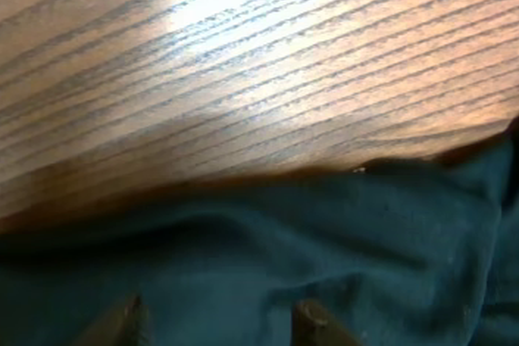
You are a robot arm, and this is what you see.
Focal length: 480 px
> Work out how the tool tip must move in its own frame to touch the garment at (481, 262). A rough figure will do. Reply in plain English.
It's 0.13 meters right, 0.08 meters down and 0.12 meters forward in the gripper's frame.
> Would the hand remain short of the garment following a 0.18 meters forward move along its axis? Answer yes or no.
no
